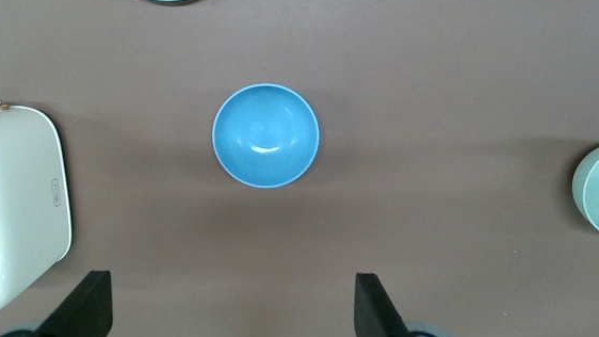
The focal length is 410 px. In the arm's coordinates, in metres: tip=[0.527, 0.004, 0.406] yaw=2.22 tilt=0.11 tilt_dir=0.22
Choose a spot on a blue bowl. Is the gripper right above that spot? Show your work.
Blue bowl: pixel (265, 129)
Going straight down, the gripper lands at: (266, 117)
Error right in the picture ≈ -0.002 m
Error up in the picture ≈ -0.017 m
Picture right, in the arm's axes = (cos(yaw), sin(yaw)) = (cos(2.22), sin(2.22)) = (-0.605, 0.797)
Picture up, in the arm's axes = (-sin(yaw), cos(yaw)) = (-0.797, -0.605)
Move = error right × picture right + error up × picture up = -0.002 × (-0.605, 0.797) + (-0.017) × (-0.797, -0.605) = (0.015, 0.009) m
Target = tip + move = (0.527, 0.004) + (0.015, 0.009) = (0.542, 0.013) m
Length of the move = √(0.015² + 0.009²) = 0.017 m
Lined up (within 0.02 m)? 0.017 < 0.02, so yes
